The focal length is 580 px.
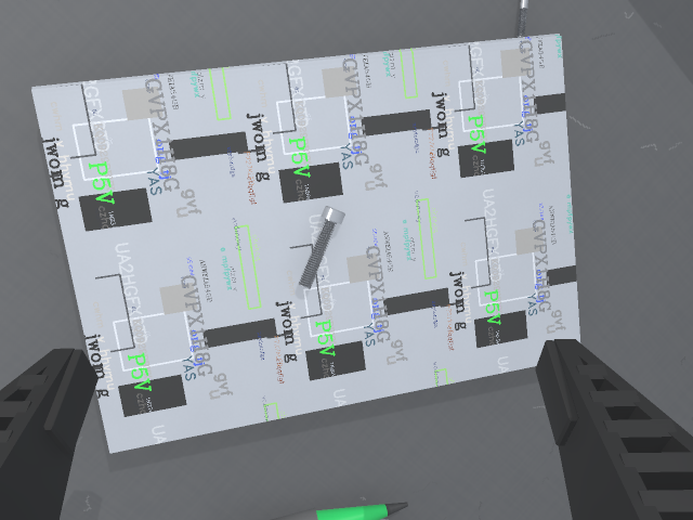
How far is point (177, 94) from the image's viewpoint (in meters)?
0.194

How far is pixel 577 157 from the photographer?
244mm

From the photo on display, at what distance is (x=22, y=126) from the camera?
0.202 metres

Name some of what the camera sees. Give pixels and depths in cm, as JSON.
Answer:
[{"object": "bolt", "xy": [321, 245], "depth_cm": 20.5}, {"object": "book", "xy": [243, 223], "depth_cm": 20.4}]

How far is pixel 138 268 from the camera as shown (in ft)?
0.654

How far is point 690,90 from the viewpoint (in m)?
0.249

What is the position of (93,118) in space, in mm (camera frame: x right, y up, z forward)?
(-83, 46, 190)

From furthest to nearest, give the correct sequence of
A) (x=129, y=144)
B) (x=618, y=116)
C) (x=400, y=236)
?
(x=618, y=116) → (x=400, y=236) → (x=129, y=144)

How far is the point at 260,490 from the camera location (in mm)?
238

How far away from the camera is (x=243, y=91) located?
19.8cm

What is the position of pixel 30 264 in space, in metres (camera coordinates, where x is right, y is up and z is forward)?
(-0.114, -0.002, 0.209)

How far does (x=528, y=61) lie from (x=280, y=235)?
0.112 meters

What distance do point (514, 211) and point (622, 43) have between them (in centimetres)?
8.8

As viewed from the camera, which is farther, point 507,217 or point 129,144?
point 507,217

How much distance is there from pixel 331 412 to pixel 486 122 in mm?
130

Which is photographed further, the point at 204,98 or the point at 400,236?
the point at 400,236

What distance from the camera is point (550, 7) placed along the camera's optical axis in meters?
0.232

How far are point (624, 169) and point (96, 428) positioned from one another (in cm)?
23.9
